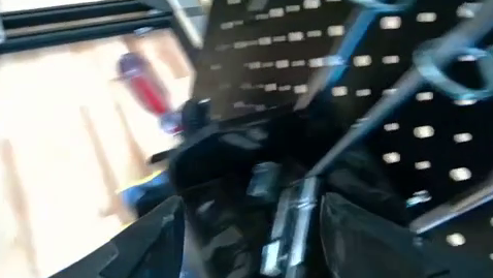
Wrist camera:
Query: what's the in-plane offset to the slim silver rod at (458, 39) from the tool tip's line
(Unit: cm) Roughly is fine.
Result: 6 cm to the right, 5 cm up
